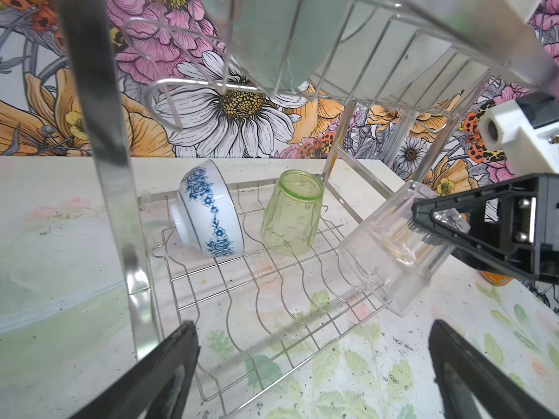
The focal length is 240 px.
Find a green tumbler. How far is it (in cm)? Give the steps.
Position in the image: (289, 226)
Opposite edges: (267, 205), (318, 219)
Span in the image = √((318 - 267)² + (219 - 205)²) = 53 px
Physical span ≈ 7.2 cm
Distance = focal length × physical span / span in the image = 240 × 7.2 / 53 = 32.6 cm
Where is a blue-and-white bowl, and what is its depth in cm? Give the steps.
Position in the image: (203, 211)
Opposite edges: (175, 226), (233, 203)
Span in the image = √((233 - 175)² + (226 - 203)²) = 62 px
Physical span ≈ 6.7 cm
Distance = focal length × physical span / span in the image = 240 × 6.7 / 62 = 25.9 cm
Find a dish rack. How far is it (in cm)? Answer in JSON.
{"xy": [515, 56], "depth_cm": 9.9}
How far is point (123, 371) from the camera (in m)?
0.233
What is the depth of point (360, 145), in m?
0.826
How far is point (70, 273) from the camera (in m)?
0.283
